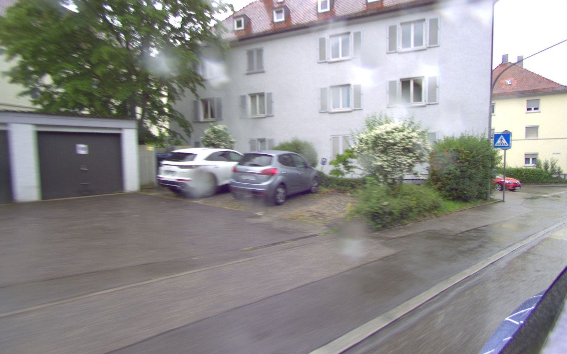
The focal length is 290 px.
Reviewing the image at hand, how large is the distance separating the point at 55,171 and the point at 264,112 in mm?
11513

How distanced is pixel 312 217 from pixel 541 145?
35796 mm

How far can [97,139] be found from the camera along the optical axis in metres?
10.3

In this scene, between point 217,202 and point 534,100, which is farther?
point 534,100

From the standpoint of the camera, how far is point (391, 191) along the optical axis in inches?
317

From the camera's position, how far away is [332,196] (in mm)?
10502

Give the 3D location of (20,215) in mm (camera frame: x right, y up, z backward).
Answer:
(-6229, -969, -7037)

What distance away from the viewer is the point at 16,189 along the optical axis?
8.76 metres

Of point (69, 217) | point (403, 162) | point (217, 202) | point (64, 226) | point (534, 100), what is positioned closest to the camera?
point (64, 226)

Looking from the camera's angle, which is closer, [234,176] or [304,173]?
[234,176]

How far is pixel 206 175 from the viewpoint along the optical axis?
9.87m

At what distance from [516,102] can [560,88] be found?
355 centimetres

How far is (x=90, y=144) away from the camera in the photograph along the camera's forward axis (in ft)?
33.3

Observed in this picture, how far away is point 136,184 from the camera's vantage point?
38.3 feet

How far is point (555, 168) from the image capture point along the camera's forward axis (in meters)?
28.4

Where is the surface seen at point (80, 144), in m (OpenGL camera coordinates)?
(-6.79, 0.96, -9.98)

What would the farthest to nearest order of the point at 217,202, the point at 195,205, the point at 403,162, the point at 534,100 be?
the point at 534,100
the point at 217,202
the point at 195,205
the point at 403,162

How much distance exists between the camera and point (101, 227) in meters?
5.79

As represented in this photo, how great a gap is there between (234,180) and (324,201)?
2.93 metres

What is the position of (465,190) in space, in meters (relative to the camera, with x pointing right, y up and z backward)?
(7.01, -0.60, -11.05)

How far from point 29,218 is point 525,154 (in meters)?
40.7

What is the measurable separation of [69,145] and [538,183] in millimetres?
35203
